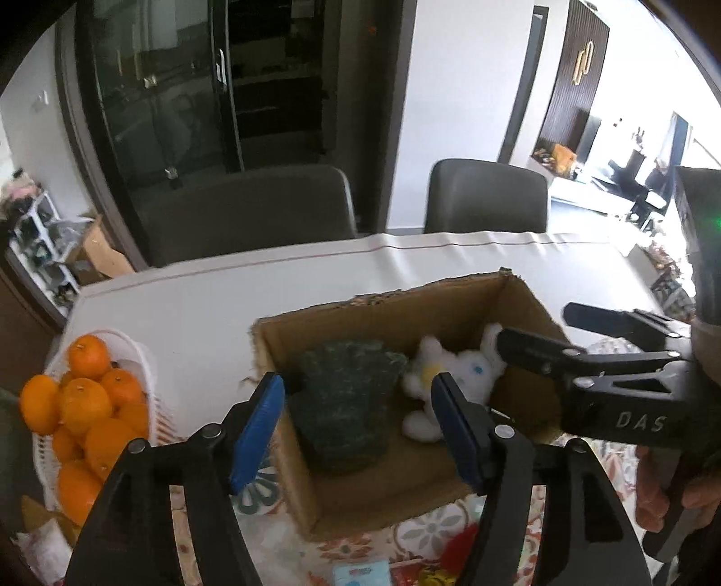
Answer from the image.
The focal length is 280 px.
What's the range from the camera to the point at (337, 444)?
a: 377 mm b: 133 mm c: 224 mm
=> c
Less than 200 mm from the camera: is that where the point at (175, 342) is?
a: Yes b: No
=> b
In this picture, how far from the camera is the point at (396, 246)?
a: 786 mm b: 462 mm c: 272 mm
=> b
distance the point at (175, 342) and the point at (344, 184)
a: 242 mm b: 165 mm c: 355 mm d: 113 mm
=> c
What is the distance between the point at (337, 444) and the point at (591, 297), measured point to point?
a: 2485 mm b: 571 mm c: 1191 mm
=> b
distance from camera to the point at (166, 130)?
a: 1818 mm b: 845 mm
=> b
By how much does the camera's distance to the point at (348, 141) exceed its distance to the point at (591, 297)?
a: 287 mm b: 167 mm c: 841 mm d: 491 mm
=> c
